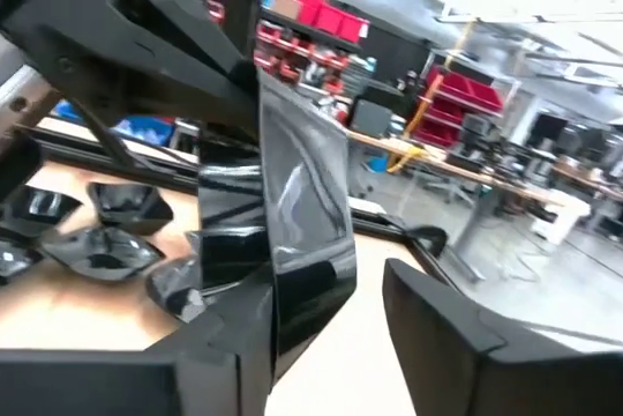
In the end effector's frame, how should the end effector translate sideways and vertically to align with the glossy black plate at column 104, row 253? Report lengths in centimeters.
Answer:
left: 19.5, down: 11.1
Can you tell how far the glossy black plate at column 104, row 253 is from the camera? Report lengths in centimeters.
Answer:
36.4
